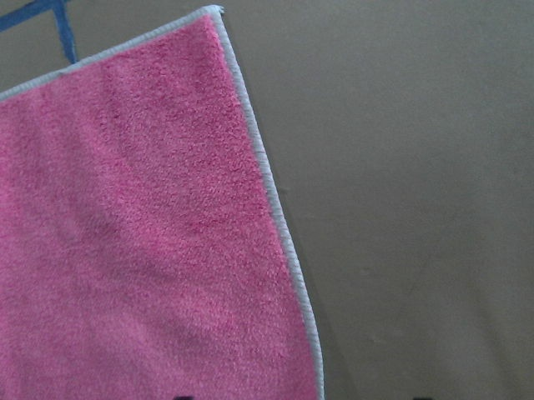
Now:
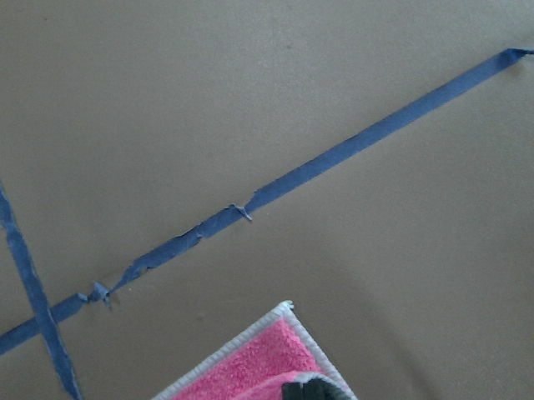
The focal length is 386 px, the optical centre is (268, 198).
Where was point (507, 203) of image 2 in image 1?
out of view
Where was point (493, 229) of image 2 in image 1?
out of view
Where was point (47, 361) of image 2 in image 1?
[54, 31]
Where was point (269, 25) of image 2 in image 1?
out of view
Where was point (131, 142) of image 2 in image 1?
out of view
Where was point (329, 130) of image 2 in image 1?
out of view
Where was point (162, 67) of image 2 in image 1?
out of view
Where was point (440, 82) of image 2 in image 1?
out of view
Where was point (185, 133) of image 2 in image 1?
out of view
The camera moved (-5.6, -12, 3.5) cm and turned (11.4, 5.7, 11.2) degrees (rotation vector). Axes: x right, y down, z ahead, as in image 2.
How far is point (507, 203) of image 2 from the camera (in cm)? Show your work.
Match in image 1: out of view, so can't triangulate
Depth ≈ 20.8 cm
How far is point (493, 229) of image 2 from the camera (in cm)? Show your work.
Match in image 1: out of view, so can't triangulate
Depth ≈ 20.6 cm
